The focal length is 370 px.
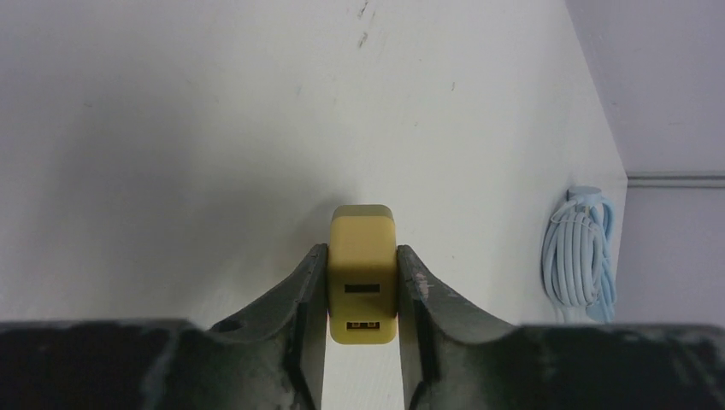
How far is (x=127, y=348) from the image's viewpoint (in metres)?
0.033

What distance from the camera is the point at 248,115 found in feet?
0.476

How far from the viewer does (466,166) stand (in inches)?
10.72

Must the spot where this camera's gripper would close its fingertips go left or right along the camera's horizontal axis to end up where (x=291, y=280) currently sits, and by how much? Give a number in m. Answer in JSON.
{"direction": "left", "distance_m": 0.020}

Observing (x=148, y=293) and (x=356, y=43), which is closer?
(x=148, y=293)

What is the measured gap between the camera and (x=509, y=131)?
0.327 metres

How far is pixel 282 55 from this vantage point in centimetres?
15.5

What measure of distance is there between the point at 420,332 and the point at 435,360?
15 millimetres

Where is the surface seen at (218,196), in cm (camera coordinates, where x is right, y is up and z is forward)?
(-5.6, 0.4, 13.8)

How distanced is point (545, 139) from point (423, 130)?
227mm

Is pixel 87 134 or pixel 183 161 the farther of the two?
pixel 183 161

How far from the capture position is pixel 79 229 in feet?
0.354

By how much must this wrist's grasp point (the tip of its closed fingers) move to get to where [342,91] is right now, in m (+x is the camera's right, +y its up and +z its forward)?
(-0.011, 0.075, 0.031)

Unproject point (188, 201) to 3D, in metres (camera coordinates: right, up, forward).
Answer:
(-0.064, 0.002, 0.130)

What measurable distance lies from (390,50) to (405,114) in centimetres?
3.6

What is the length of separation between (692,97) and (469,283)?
53.2cm

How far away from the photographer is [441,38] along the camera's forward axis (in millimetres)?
241

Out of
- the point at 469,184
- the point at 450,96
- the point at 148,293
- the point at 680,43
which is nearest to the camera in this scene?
the point at 148,293

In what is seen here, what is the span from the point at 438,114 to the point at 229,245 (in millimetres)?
160

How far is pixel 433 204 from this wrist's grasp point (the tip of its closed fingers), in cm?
10.7

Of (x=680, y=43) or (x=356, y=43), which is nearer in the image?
(x=356, y=43)

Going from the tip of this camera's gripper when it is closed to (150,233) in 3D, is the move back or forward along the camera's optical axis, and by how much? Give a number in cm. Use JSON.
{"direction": "back", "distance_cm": 2.7}

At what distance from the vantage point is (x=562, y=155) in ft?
1.446

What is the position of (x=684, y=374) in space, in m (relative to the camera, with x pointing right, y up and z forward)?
(0.028, -0.015, 0.032)

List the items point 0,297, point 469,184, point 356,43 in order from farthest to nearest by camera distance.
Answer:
point 469,184 → point 356,43 → point 0,297

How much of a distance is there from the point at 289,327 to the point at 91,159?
8.5 cm

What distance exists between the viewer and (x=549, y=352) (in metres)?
0.033
